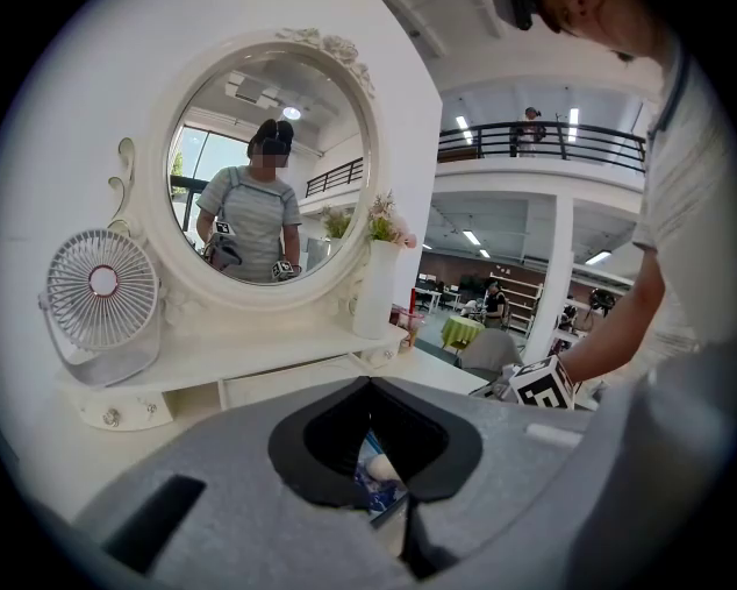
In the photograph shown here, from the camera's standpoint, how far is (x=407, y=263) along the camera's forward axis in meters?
0.71

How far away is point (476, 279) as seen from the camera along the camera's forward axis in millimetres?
4656

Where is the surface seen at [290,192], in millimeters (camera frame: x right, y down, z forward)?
(-178, -231, 343)

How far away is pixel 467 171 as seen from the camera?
6.795ft

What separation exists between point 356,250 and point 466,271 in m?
5.46

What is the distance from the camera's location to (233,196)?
261 mm

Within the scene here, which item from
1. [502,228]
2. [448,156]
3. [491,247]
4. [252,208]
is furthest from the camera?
[491,247]

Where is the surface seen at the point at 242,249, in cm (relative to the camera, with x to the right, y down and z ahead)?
(-25.2, -8.9, 30.1)

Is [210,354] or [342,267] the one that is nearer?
[210,354]

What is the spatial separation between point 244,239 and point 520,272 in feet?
21.02

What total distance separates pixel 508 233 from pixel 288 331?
4.61 metres

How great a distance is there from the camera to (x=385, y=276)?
1.385 ft

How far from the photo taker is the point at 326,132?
1.118 feet

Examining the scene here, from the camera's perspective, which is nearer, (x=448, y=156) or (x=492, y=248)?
(x=448, y=156)

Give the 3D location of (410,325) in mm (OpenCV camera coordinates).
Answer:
(137, 98, 556)

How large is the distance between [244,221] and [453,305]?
515.4 cm

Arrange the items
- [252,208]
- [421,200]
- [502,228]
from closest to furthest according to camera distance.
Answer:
[252,208] < [421,200] < [502,228]

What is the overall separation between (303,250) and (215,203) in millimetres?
215

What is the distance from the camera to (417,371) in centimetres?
47.2

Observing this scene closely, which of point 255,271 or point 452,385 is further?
point 452,385

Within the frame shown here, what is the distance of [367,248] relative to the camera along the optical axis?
0.46 m

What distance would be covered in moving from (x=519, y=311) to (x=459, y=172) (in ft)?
14.79

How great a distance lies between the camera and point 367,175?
44.3cm
